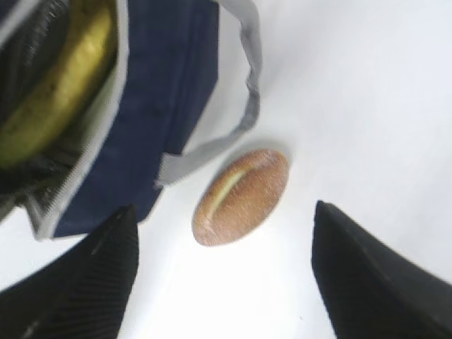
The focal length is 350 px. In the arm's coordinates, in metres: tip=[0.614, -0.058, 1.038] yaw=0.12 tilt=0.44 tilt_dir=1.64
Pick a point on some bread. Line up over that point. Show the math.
Bread: pixel (243, 191)
Where the gripper would land: (215, 188)
Error right in the image ~ 0.024 m
Error up in the image ~ -0.002 m
Image right, in the arm's axes = (cos(yaw), sin(yaw)) = (cos(0.12), sin(0.12)) = (0.993, 0.120)
Image up, in the arm's axes = (-sin(yaw), cos(yaw)) = (-0.120, 0.993)
Move = error right * image right + error up * image up = 0.024 * (0.993, 0.120) + (-0.002) * (-0.120, 0.993) = (0.024, 0.001) m
New position = tip + move = (0.614, -0.058) + (0.024, 0.001) = (0.638, -0.057) m
Distance to move = sqrt(0.024**2 + 0.001**2) = 0.024 m
Already lined up (within 0.02 m)? 0.024 >= 0.02, so no
